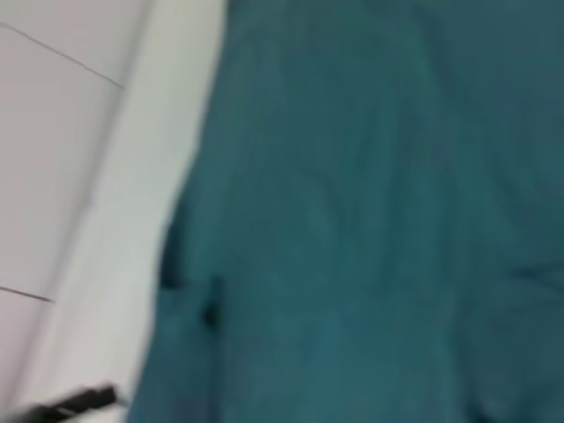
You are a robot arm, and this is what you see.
Q: Could you figure out which of the spot at pixel (245, 370) and the spot at pixel (98, 65) is farther away?
A: spot at pixel (98, 65)
Q: How far away does the spot at pixel (179, 25) sit from the point where this was shot (cm)?
A: 85
Q: Depth to the spot at pixel (285, 84), please. I need it in cm.
A: 55
Q: the depth at the spot at pixel (361, 324) (cm)?
A: 36
